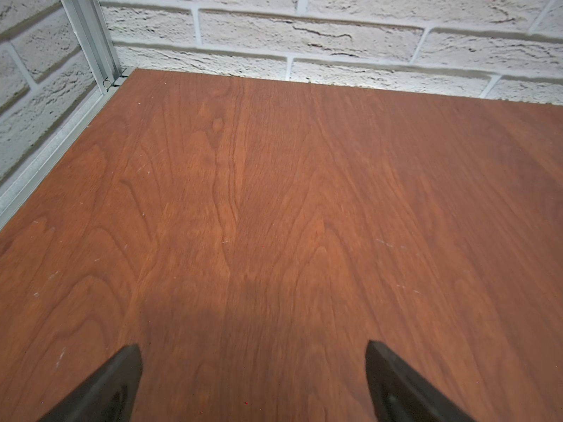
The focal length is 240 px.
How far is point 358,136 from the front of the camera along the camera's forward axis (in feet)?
0.98

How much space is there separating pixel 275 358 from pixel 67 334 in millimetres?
132

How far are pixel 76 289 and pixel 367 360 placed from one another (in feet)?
0.61

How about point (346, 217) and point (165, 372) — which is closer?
point (165, 372)

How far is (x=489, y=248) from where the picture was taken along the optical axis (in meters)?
0.22

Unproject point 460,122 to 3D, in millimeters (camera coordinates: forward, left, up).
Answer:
(344, -231, 108)

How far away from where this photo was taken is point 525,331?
0.592ft

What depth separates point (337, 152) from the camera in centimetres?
27.7

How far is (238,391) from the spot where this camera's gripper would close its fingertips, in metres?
0.06

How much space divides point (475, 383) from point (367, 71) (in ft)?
1.28

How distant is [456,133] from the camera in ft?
1.07

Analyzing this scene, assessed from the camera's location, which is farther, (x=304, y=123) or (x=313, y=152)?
(x=304, y=123)

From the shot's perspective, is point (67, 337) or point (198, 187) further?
point (198, 187)

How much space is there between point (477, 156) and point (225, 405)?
13.70 inches

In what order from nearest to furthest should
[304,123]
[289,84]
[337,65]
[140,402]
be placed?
[140,402], [304,123], [289,84], [337,65]

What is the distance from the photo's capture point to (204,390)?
0.13 m

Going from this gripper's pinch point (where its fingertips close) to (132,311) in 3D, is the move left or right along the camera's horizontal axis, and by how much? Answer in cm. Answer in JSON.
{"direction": "left", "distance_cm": 8.9}

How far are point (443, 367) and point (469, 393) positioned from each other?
0.052 feet

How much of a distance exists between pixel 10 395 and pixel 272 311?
0.508 feet

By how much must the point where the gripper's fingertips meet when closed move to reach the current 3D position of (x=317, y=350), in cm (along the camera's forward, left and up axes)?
(5.8, -3.3, -2.9)

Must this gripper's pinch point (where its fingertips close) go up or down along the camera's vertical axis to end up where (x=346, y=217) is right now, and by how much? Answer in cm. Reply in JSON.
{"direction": "up", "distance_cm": 4.7}

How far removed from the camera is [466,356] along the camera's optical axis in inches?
6.46

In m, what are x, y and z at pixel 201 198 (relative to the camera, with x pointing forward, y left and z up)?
(0.212, 0.075, 0.010)

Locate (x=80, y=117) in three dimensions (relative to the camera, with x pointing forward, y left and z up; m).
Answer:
(0.334, 0.310, 0.135)

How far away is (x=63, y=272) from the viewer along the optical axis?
6.10 inches

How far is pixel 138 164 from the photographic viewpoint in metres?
0.23

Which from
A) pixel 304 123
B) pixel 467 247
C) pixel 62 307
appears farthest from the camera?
pixel 304 123
